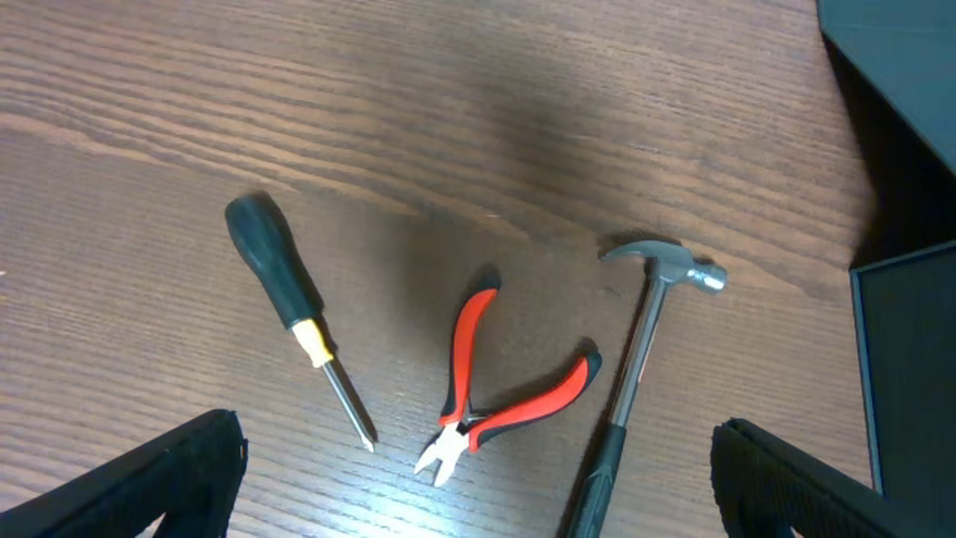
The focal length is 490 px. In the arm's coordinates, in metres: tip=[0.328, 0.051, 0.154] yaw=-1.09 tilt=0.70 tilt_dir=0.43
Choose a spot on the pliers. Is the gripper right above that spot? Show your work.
Pliers: at (466, 431)
Spot straight below the gripper: (462, 409)
Offset right in the image ≈ 0.003 m
Offset up in the image ≈ -0.012 m
Image right, in the arm's axes = (cos(yaw), sin(yaw)) = (cos(-1.09), sin(-1.09)) = (0.462, -0.887)
Image up, in the arm's axes = (-sin(yaw), cos(yaw)) = (0.887, 0.462)
Move = offset right × image right + offset up × image up = 0.003 × (0.462, -0.887) + (-0.012) × (0.887, 0.462) = (-0.009, -0.008) m
Target = tip + move = (0.328, 0.051) + (-0.009, -0.008) = (0.319, 0.043) m
Distance to move = √((-0.009)² + (-0.008)²) = 0.012 m
Lined up (within 0.02 m)? 0.012 < 0.02, so yes
